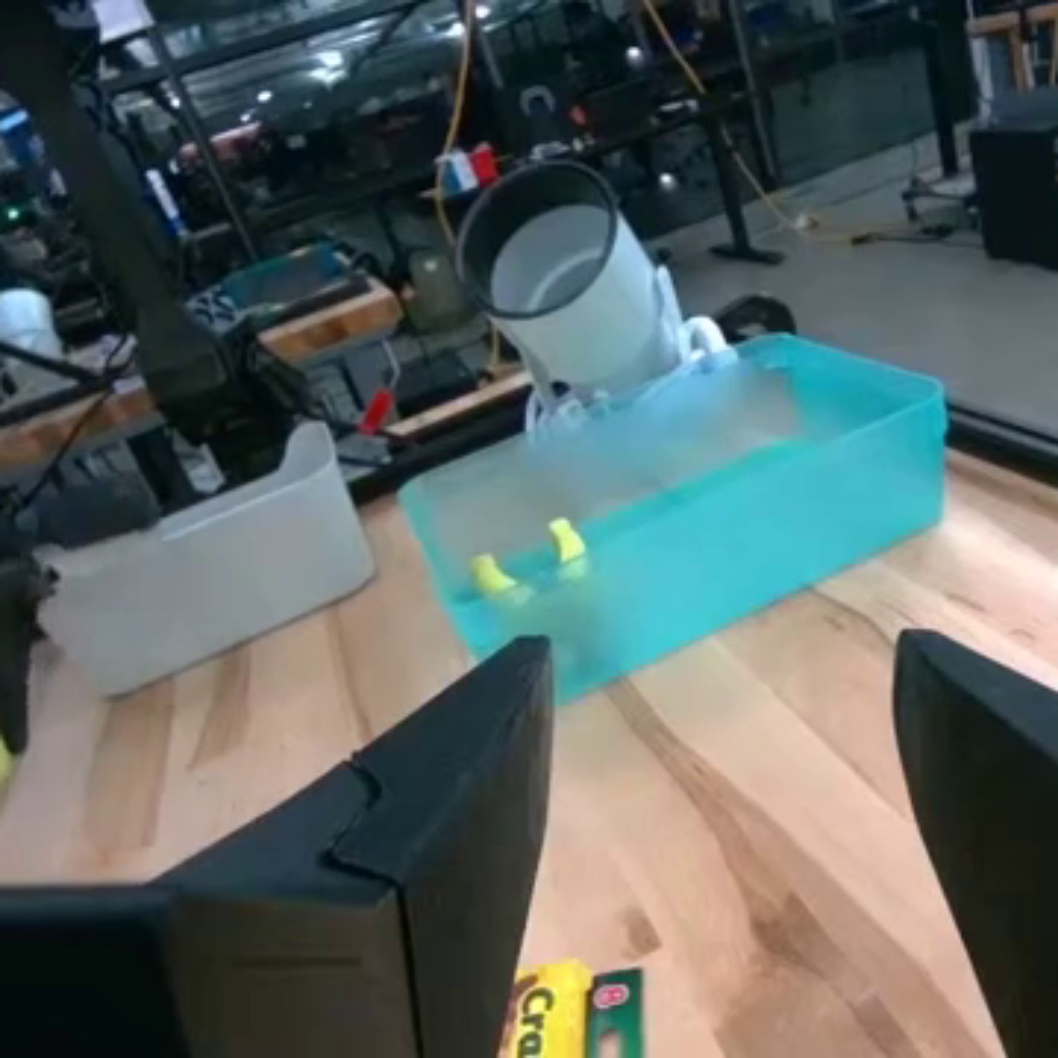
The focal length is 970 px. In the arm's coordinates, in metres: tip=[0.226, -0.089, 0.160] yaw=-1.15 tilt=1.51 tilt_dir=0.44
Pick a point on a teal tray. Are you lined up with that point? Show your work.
Teal tray: at (736, 486)
Going straight down, the gripper lands: below the picture
Error right in the picture ≈ -0.005 m
Error up in the picture ≈ 0.293 m
Picture right, in the arm's axes = (cos(yaw), sin(yaw)) = (cos(-1.15), sin(-1.15)) = (0.408, -0.913)
Picture up, in the arm's axes = (-sin(yaw), cos(yaw)) = (0.913, 0.408)
Move = error right × picture right + error up × picture up = -0.005 × (0.408, -0.913) + 0.293 × (0.913, 0.408) = (0.265, 0.124) m
Goal = tip + move = (0.226, -0.089) + (0.265, 0.124) = (0.491, 0.035) m
Length of the move = √(0.265² + 0.124²) = 0.293 m
Lined up (within 0.02 m)? 0.293 ≥ 0.02, so no
